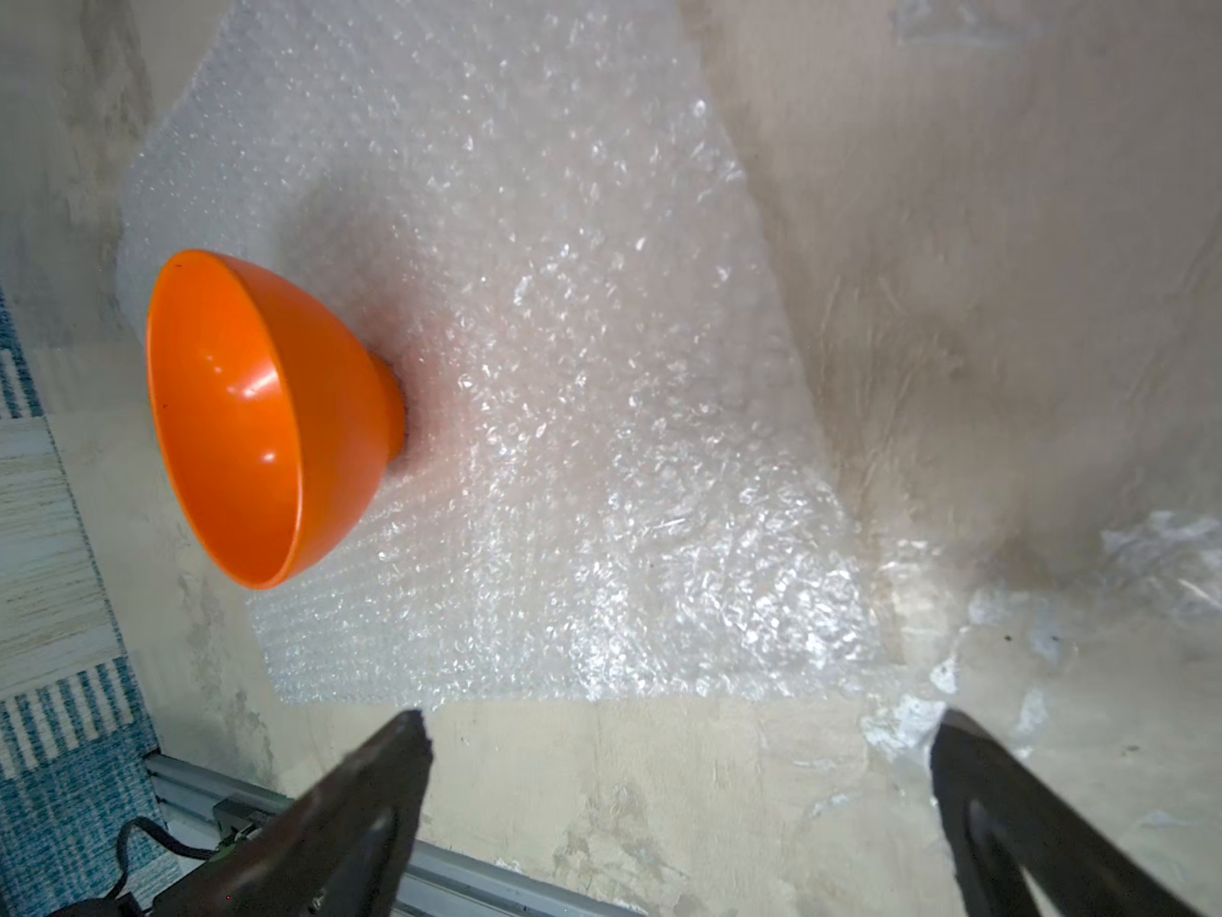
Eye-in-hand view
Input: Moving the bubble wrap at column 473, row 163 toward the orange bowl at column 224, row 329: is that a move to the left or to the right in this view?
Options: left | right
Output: left
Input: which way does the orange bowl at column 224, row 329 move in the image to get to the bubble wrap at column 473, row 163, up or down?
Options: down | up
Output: up
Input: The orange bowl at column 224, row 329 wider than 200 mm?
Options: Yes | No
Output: No
